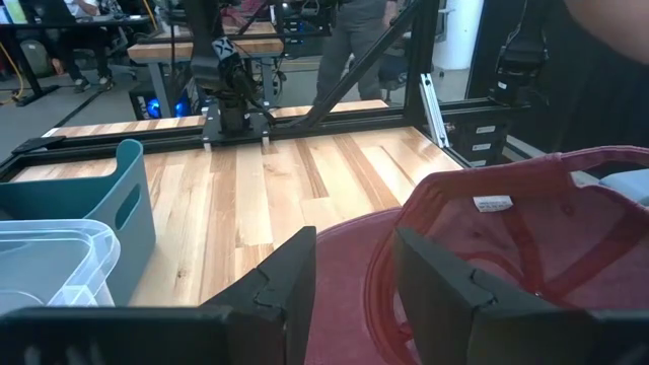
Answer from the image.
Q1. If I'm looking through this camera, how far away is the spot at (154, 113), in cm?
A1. Depth: 233.8 cm.

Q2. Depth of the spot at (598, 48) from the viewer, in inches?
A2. 71.1 in from the camera.

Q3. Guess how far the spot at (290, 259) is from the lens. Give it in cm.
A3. Its depth is about 7.9 cm.

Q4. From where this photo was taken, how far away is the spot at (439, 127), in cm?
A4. I'd say 61.2 cm.

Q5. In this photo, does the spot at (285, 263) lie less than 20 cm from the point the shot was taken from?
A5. yes

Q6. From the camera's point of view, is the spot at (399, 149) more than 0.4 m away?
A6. yes

